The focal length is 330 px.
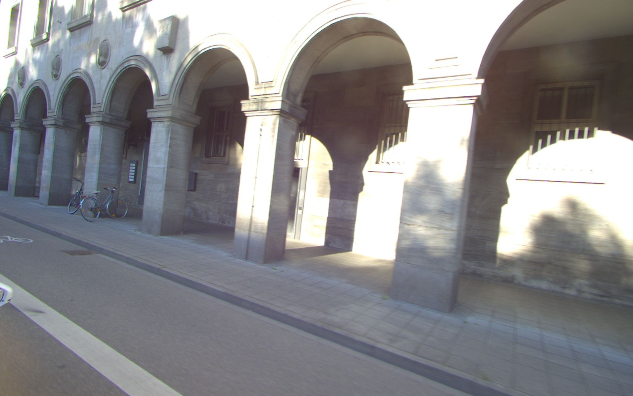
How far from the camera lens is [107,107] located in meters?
10.5

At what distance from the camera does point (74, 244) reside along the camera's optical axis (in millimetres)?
7331

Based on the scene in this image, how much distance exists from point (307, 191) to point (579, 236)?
22.5 ft

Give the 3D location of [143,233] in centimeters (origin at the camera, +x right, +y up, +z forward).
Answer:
(-472, -70, 879)

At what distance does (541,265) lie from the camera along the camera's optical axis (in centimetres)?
705

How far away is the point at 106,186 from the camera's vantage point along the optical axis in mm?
10754

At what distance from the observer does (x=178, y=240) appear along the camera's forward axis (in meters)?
8.40

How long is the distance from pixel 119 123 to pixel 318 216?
7.28m

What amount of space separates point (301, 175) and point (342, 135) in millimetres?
1771

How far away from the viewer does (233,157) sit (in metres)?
12.2

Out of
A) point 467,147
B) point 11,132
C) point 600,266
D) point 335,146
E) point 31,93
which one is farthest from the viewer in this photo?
point 11,132

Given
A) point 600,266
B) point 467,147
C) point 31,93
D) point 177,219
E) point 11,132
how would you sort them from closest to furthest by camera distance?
point 467,147
point 600,266
point 177,219
point 31,93
point 11,132

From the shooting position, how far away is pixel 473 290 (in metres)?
6.40

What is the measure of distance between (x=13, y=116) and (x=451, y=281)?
2190cm

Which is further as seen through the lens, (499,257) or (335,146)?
(335,146)

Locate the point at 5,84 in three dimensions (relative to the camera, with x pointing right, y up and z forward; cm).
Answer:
(-1501, 563, 1564)

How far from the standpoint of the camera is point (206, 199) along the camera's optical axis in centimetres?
1293

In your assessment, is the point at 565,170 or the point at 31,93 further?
the point at 31,93

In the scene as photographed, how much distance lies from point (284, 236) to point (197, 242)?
2.65 meters

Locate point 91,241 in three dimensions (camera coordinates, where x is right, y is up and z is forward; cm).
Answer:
(-504, -74, 725)

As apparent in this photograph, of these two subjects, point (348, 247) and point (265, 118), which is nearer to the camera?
point (265, 118)

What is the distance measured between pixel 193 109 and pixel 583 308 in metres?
9.92

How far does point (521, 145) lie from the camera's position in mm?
7332
